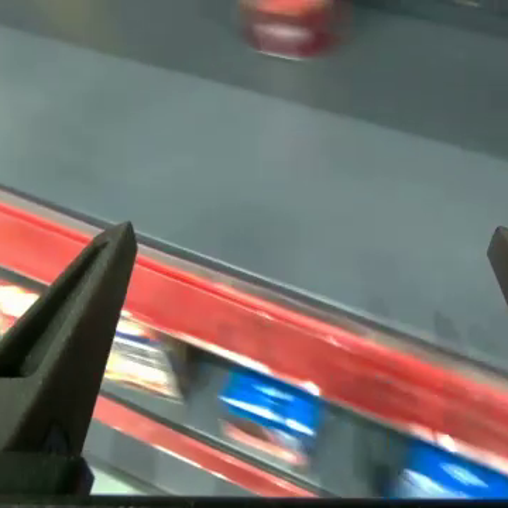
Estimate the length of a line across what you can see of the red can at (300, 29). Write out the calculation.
Real span ≈ 7.3 cm
Endpoints: (246, 29), (335, 29)
Span in the image = 335 - 246 = 89 px
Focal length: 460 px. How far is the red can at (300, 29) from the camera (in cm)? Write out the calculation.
Distance = focal length × real span / span in the image = 460 × 7.3 / 89 = 37.7 cm
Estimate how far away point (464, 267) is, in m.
0.261
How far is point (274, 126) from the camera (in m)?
0.327
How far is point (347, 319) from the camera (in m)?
0.238
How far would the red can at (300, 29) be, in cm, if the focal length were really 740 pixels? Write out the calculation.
Distance = focal length × real span / span in the image = 740 × 7.3 / 89 = 60.7 cm
